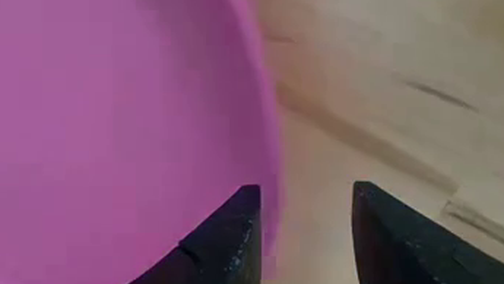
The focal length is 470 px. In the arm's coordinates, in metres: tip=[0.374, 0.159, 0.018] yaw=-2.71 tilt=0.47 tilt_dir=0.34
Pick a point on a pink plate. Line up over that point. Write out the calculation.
Pink plate: pixel (29, 111)
Going straight down, the gripper lands at: (338, 166)
Offset right in the image ≈ -0.105 m
Offset up in the image ≈ 0.004 m
Image right, in the arm's axes = (cos(yaw), sin(yaw)) = (cos(-2.71), sin(-2.71)) = (-0.908, -0.418)
Image up, in the arm's axes = (-sin(yaw), cos(yaw)) = (0.418, -0.908)
Move = offset right · image right + offset up · image up = -0.105 · (-0.908, -0.418) + 0.004 · (0.418, -0.908) = (0.097, 0.040) m
New position = tip + move = (0.374, 0.159) + (0.097, 0.040) = (0.471, 0.199) m
Distance to move = √(0.097² + 0.040²) = 0.105 m
Lined up before the move (within 0.02 m)? 0.105 ≥ 0.02, so no
